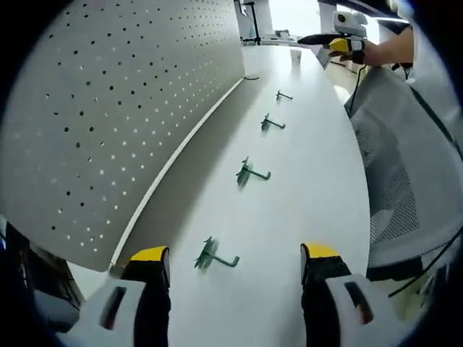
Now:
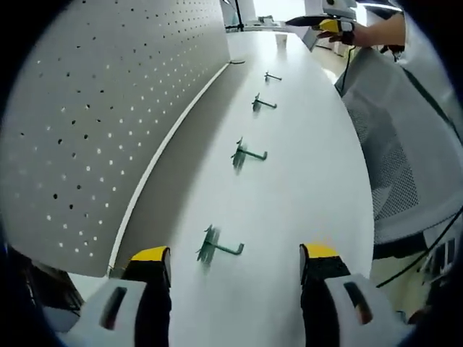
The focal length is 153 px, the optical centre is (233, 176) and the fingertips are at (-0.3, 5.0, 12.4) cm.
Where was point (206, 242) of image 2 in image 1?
[204, 252]
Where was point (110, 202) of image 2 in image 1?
[119, 205]
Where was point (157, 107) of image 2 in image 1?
[170, 120]
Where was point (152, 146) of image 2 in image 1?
[163, 157]
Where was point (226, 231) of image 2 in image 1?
[224, 243]
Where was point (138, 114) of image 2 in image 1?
[152, 125]
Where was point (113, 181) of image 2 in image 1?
[124, 186]
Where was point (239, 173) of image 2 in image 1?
[243, 190]
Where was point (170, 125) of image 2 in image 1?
[182, 138]
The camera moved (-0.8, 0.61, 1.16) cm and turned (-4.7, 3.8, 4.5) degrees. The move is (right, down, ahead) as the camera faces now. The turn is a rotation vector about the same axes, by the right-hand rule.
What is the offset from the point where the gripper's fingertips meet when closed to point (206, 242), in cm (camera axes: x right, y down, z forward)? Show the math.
Same point in image 1: (204, 252)
Lens distortion: small
Without the rotation = (204, 252) rotated by (4.7, -3.8, -4.5) degrees = (200, 240)
Disparity in x = 200 − 206 = -6 px, too small to triangulate
Depth by eye ≈ 16.3 cm
Right of the camera ≈ -3.1 cm
Down from the camera ≈ 7.6 cm
Offset = (right, down, depth) − fingertips = (-3.1, 7.6, 16.3) − (-0.3, 5.0, 12.4) = (-2.8, 2.6, 3.9) cm
Would closing now pinch that exact spot? no
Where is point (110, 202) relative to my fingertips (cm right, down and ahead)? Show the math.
Same point in image 1: (119, 205)
Lens distortion: too large to triangulate
Depth by eye ≈ 15.7 cm
Right of the camera ≈ -16.9 cm
Down from the camera ≈ 3.6 cm
Offset = (right, down, depth) − fingertips = (-16.9, 3.6, 15.7) − (-0.3, 5.0, 12.4) = (-16.6, -1.4, 3.3) cm
Would closing now pinch that exact spot? no
